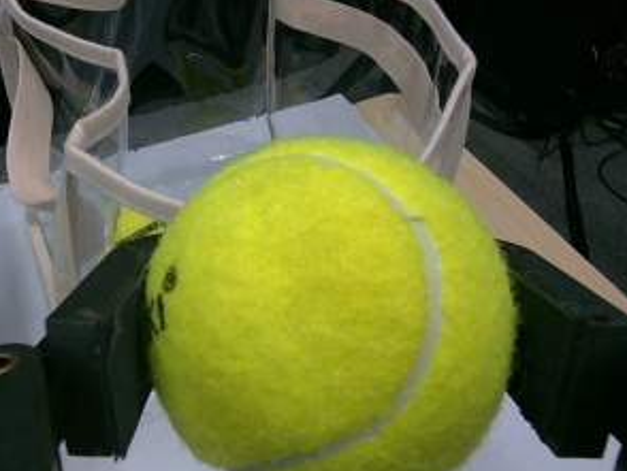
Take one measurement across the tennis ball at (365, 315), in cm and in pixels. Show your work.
Physical span ≈ 5.6 cm
Endpoints: (152, 315), (515, 315)
Apparent span = 515 − 152 = 363 px
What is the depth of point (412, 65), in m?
0.292
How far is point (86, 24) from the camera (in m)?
0.280
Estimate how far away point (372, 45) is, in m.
0.321
